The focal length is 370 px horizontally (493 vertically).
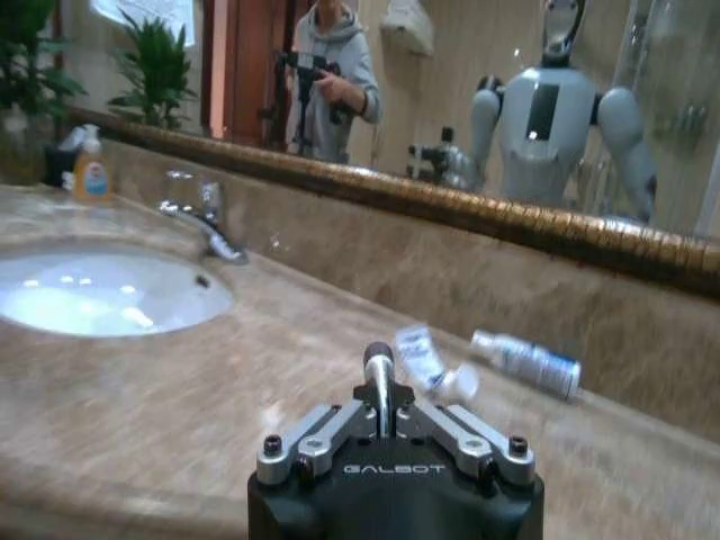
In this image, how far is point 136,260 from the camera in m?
0.772

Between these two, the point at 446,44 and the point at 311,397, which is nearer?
the point at 311,397

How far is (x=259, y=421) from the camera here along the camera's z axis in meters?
0.352

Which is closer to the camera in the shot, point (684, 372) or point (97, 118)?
point (684, 372)

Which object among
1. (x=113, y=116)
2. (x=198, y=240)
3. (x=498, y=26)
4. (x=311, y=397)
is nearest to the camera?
(x=311, y=397)

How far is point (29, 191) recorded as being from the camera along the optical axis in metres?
1.025

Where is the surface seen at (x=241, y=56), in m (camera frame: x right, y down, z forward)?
(-0.844, -1.145, 2.523)

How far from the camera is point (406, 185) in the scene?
2.022 ft

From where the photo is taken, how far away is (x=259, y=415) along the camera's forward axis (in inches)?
14.12

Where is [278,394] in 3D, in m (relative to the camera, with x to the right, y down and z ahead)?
(-0.091, 0.094, 0.392)

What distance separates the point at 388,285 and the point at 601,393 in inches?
13.27

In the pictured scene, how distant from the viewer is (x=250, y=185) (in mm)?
821

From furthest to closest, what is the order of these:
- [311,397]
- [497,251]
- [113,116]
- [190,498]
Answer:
1. [113,116]
2. [497,251]
3. [311,397]
4. [190,498]

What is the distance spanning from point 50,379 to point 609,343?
64.7 centimetres

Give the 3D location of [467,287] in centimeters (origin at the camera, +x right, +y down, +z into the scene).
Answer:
(16.4, 1.2, 57.7)

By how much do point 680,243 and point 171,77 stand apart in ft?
4.876

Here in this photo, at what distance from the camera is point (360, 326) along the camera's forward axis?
57.7 cm

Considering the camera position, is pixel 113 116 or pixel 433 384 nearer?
pixel 433 384

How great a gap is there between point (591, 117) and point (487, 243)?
897mm

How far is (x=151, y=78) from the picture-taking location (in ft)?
4.216

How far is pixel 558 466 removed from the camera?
36.1cm

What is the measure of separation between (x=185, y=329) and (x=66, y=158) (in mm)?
980

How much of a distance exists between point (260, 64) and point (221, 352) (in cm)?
251.2
